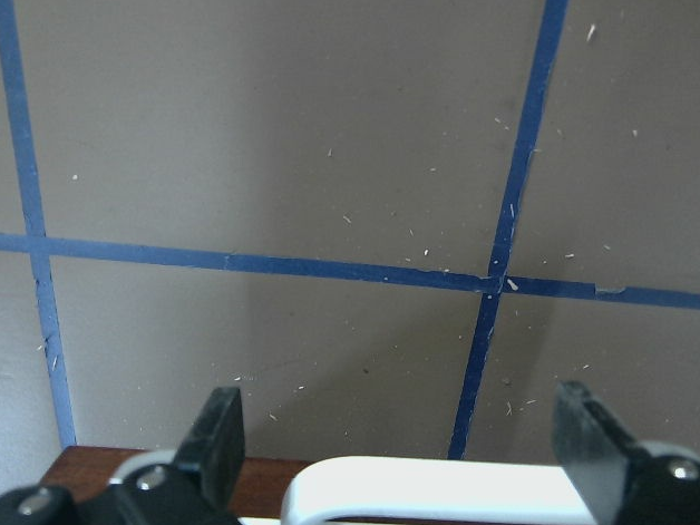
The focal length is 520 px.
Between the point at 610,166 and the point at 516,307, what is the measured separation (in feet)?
0.281

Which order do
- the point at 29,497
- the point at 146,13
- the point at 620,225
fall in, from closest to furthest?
the point at 29,497 < the point at 146,13 < the point at 620,225

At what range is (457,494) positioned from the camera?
0.172 metres

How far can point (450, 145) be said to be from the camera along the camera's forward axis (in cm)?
25.0

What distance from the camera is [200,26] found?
0.760 ft

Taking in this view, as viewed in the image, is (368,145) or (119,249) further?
(119,249)

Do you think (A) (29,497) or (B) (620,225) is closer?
(A) (29,497)

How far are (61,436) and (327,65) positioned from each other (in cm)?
27.1

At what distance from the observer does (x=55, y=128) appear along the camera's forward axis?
0.250m

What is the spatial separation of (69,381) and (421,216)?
0.735 feet

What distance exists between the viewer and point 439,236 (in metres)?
0.267

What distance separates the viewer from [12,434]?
322 millimetres

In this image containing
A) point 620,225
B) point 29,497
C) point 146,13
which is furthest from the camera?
point 620,225

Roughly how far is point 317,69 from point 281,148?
4.0 centimetres

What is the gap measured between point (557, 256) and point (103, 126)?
23.5 cm

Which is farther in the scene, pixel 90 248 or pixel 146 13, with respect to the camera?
pixel 90 248

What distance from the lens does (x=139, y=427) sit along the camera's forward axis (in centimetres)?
31.8

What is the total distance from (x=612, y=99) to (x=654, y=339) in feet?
0.452

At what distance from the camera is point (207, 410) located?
130mm

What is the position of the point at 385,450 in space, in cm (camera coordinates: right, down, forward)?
(2.2, 11.7, 32.2)

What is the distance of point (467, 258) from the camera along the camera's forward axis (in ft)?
0.892

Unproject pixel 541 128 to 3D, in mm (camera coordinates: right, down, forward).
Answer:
(91, -64, 246)

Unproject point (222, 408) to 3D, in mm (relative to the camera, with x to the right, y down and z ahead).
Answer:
(-31, 36, 129)
